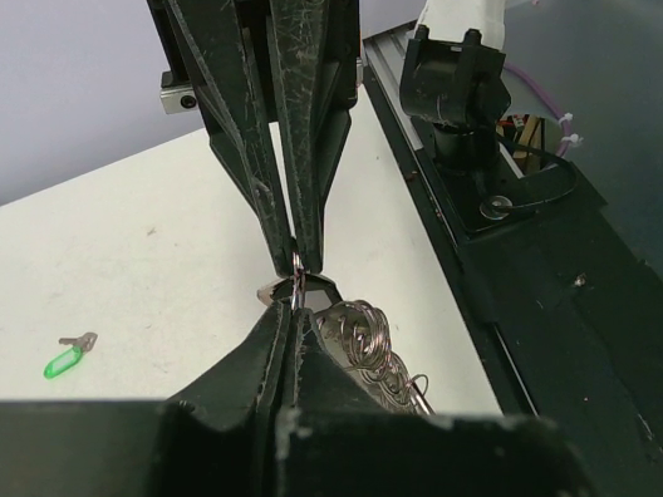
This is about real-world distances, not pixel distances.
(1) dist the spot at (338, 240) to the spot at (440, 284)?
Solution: around 0.122 m
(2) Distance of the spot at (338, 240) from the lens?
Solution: around 0.530 m
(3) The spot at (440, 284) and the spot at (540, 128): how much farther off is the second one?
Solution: around 0.085 m
